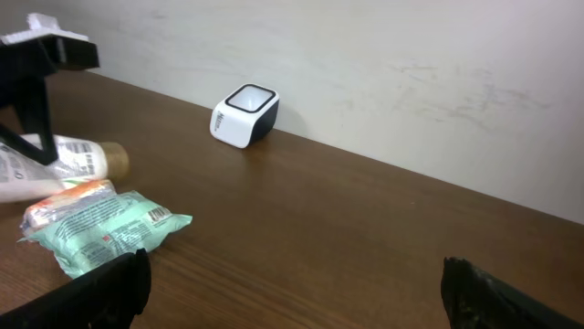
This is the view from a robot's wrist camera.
Q: how far from the teal packet are the gripper tips right now
[cm] Just the number.
A: 24.1
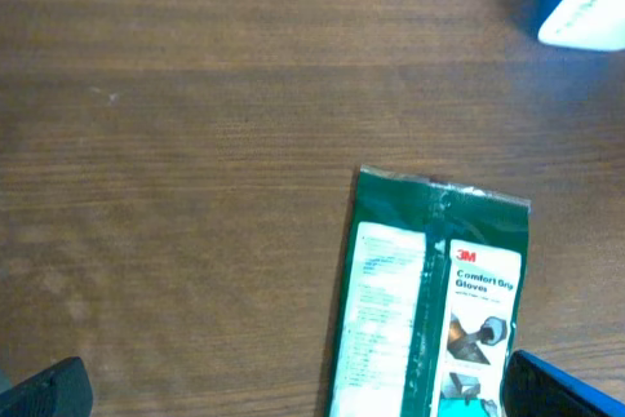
Q: how far from the teal packet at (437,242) are the gripper tips right now
[cm] Just the number.
A: 24.6
